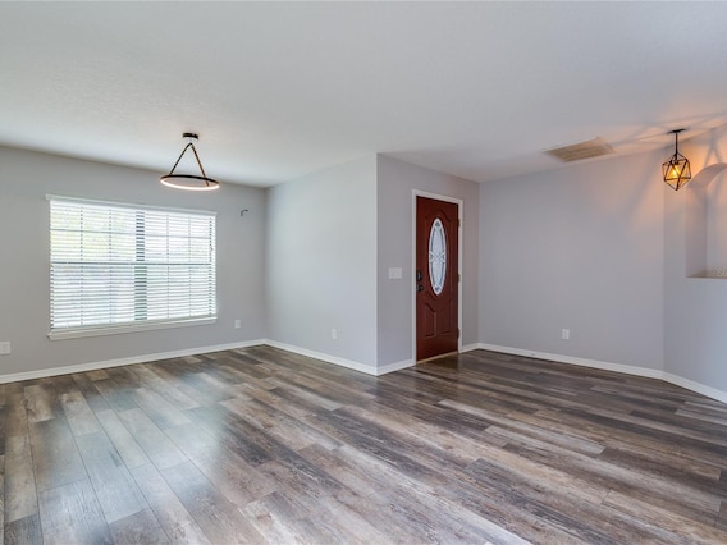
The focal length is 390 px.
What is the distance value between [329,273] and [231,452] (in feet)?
9.24

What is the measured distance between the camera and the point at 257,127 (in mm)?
3551

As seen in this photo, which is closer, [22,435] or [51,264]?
[22,435]

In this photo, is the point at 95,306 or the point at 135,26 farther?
the point at 95,306

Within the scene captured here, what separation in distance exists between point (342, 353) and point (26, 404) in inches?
123

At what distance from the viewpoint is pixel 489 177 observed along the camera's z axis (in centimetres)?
561

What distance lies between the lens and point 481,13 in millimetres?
1987

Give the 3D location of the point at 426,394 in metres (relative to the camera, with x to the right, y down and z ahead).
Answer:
(0.61, 1.18, 3.75)

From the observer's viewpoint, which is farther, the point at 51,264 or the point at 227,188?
the point at 227,188

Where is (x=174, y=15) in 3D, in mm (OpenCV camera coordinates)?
(-979, -1329, 1976)

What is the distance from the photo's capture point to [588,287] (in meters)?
4.89

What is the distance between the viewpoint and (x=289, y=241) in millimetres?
5714

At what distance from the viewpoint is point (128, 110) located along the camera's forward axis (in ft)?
10.3

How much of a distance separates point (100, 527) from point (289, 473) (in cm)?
94

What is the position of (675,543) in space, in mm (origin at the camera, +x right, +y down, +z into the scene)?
(1381, 1202, 1754)

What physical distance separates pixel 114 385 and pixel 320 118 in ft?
11.2

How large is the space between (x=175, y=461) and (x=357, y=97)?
2.84 meters

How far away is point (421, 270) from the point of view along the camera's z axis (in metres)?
5.05

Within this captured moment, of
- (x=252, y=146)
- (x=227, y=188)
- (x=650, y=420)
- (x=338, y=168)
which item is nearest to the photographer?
(x=650, y=420)

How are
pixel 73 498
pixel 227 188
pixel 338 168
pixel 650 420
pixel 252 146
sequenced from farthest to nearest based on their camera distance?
1. pixel 227 188
2. pixel 338 168
3. pixel 252 146
4. pixel 650 420
5. pixel 73 498

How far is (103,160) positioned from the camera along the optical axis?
456 cm

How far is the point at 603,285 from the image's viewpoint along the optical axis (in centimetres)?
476

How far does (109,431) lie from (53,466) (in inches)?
20.0
